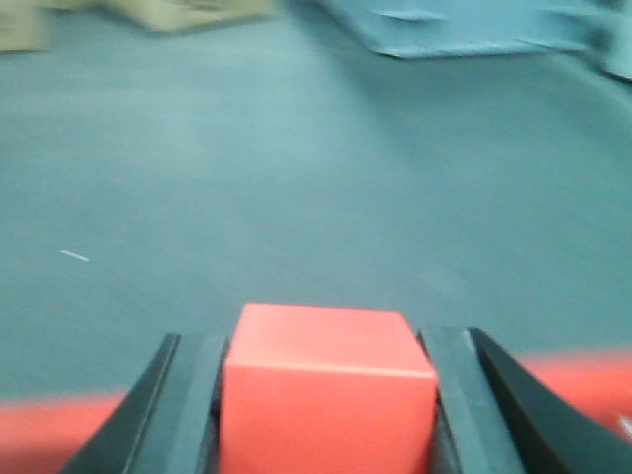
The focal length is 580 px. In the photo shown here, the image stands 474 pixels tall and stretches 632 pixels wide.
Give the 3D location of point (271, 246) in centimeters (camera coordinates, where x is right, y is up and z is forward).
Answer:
(-3.6, -0.8, 46.9)

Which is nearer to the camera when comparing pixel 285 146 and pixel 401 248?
pixel 401 248

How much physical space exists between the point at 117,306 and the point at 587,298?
1.117 ft

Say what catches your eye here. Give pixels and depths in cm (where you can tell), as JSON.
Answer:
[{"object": "rail", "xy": [25, 431]}, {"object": "magnetic block", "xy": [326, 413], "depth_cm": 8.8}]

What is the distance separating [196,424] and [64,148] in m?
0.558

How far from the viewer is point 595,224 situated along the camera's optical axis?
0.534 meters

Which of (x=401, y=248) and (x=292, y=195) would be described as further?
(x=292, y=195)

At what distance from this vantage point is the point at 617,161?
64.7 cm

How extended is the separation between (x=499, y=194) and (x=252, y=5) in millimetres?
726

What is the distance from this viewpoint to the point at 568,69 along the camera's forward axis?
82.9cm

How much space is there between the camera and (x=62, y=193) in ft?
1.673

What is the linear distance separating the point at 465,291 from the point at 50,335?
0.939 feet

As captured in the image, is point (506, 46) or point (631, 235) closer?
point (631, 235)

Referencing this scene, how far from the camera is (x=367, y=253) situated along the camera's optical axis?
1.530 feet

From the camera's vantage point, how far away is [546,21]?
85.4cm

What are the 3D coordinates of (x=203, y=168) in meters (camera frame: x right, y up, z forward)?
(-0.110, 0.067, 0.564)

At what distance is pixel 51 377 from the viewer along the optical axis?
0.345 metres

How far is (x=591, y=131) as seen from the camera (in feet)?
2.295
